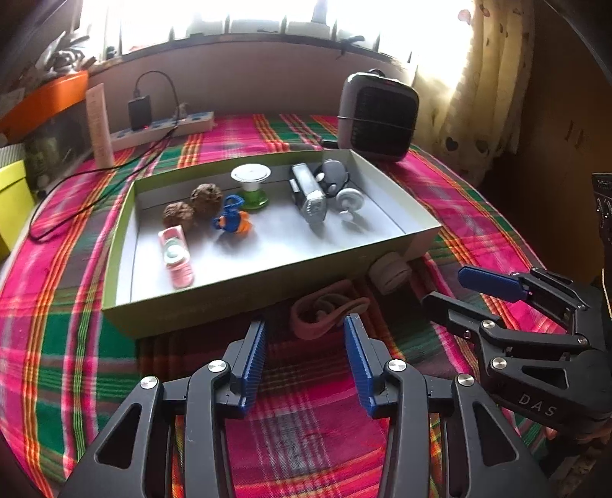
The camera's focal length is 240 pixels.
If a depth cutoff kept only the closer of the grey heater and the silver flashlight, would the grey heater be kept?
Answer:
no
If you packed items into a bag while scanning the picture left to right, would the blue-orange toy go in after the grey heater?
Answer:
no
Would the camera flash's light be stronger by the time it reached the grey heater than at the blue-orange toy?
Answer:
no
